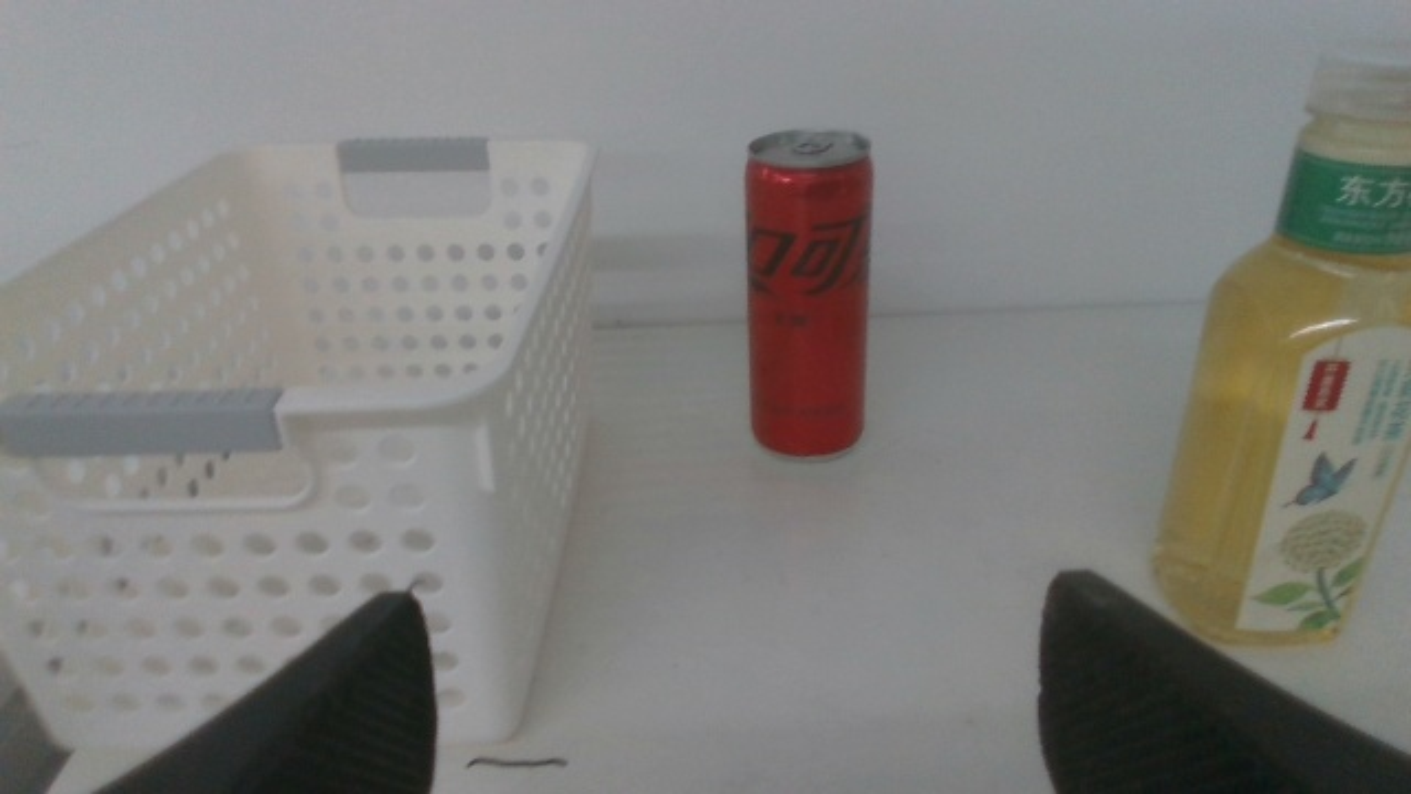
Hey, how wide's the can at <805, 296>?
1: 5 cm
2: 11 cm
1
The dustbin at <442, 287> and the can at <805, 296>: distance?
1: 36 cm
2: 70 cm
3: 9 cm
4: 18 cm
4
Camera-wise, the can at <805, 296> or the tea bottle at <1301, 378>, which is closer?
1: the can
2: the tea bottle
2
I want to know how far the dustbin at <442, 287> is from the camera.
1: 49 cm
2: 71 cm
1
